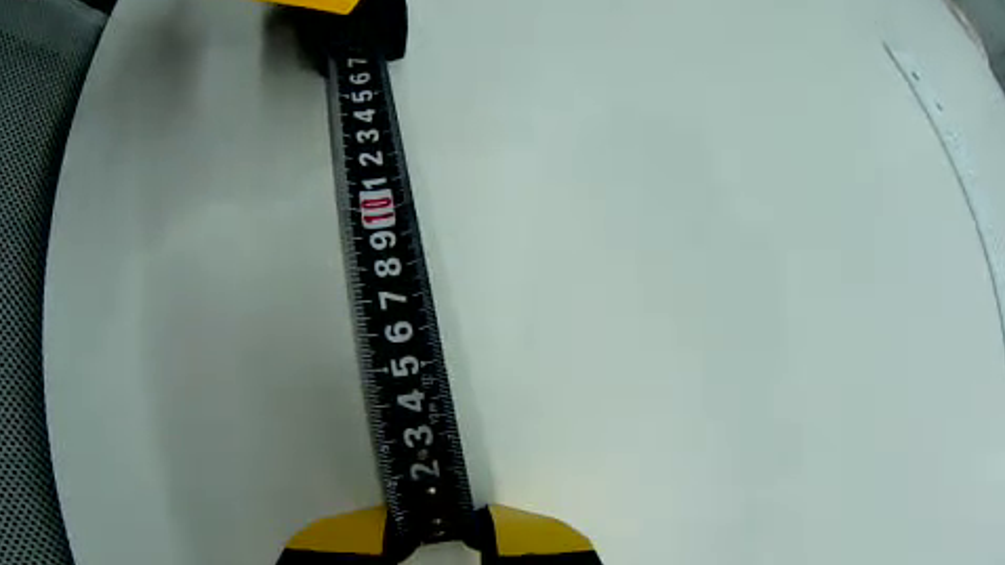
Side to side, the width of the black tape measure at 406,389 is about 1in.
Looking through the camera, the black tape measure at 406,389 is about 5in away.
